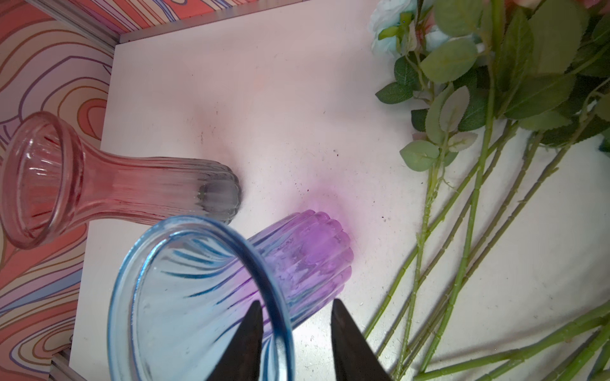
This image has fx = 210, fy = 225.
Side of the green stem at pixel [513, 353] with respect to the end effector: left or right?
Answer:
Right.
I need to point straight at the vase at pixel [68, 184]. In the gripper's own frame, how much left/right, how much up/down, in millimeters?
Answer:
Left 153 millimeters, up 24 millimeters.
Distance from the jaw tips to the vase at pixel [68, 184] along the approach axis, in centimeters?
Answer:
7.4 centimeters.
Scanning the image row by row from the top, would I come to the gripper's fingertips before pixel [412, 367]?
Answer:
Yes.
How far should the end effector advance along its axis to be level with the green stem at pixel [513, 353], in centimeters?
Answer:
5.6 centimeters.
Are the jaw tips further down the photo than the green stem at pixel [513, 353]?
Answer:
No.
